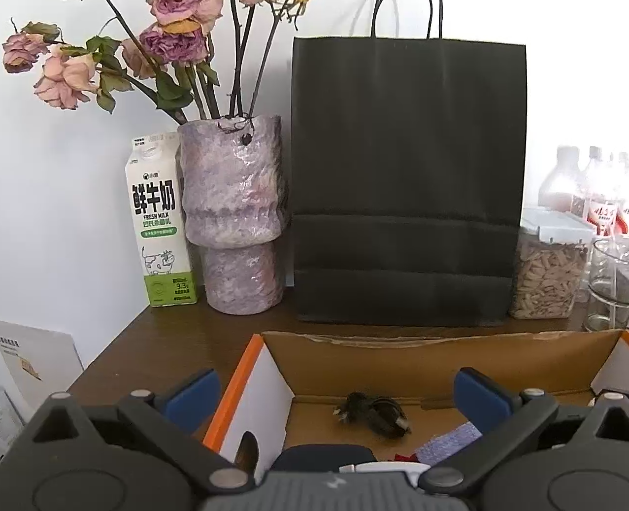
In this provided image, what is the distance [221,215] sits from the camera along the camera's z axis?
404mm

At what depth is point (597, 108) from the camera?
390 mm

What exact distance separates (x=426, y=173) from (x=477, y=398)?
30.1cm

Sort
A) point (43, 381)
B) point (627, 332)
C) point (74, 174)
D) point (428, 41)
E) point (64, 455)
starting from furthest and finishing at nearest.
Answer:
1. point (43, 381)
2. point (74, 174)
3. point (428, 41)
4. point (627, 332)
5. point (64, 455)

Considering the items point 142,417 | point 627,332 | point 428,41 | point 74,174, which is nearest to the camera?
point 142,417

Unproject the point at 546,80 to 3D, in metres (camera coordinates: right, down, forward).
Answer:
(0.316, -0.253, 0.395)

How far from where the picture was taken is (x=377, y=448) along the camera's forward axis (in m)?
0.250

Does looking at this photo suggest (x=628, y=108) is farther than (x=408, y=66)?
Yes

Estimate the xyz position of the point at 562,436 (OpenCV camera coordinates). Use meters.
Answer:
(0.065, 0.047, 0.072)

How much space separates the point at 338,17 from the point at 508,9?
23.8 centimetres

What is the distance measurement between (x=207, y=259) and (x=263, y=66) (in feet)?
0.873

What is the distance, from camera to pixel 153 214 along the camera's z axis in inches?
17.60

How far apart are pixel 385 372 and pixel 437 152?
0.756ft

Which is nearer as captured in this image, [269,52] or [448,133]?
[448,133]

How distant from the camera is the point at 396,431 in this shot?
0.840 ft

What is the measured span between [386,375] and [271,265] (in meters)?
0.230

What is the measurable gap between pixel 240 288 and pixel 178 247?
10.4 centimetres

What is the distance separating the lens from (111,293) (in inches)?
24.83

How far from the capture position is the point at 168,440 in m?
0.069

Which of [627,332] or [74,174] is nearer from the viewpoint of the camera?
[627,332]

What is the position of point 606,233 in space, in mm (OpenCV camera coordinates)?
(402, -38, 391)

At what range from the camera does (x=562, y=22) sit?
0.357m

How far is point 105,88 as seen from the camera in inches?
12.97
